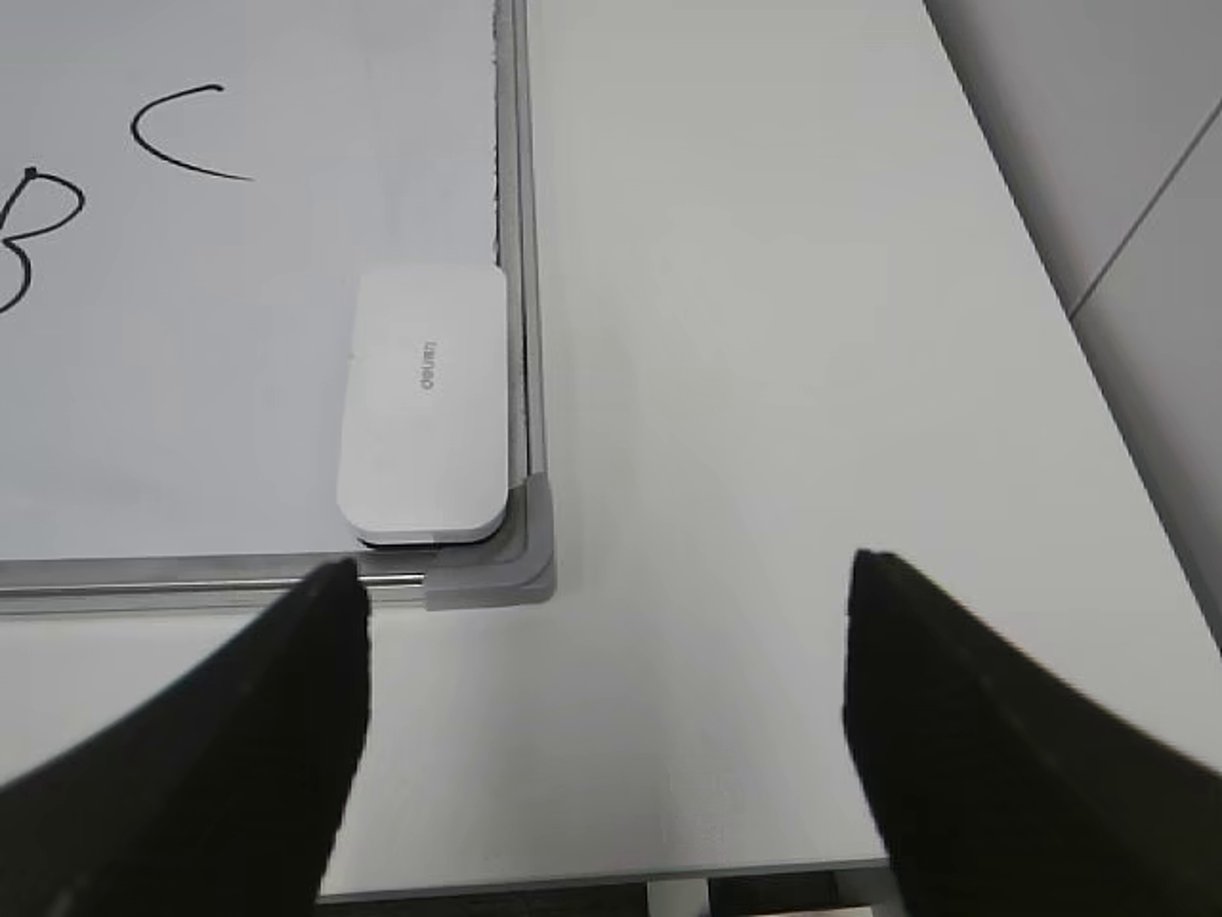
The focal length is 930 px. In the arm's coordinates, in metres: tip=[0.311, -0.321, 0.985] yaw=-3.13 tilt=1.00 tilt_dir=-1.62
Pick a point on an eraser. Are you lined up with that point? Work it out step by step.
Eraser: at (422, 405)
Going straight down, the gripper lands at: (535, 858)
Offset right in the picture ≈ -0.047 m
Offset up in the picture ≈ 0.149 m
Picture right, in the arm's axes = (cos(yaw), sin(yaw)) = (cos(-3.13), sin(-3.13)) = (-1.000, -0.012)
Picture up, in the arm's axes = (-sin(yaw), cos(yaw)) = (0.012, -1.000)
Move = offset right × picture right + offset up × picture up = -0.047 × (-1.000, -0.012) + 0.149 × (0.012, -1.000) = (0.049, -0.148) m
Goal = tip + move = (0.311, -0.321) + (0.049, -0.148) = (0.360, -0.469) m
Length of the move = √(0.049² + (-0.148)²) = 0.156 m
Lined up (within 0.02 m)? 0.156 ≥ 0.02, so no
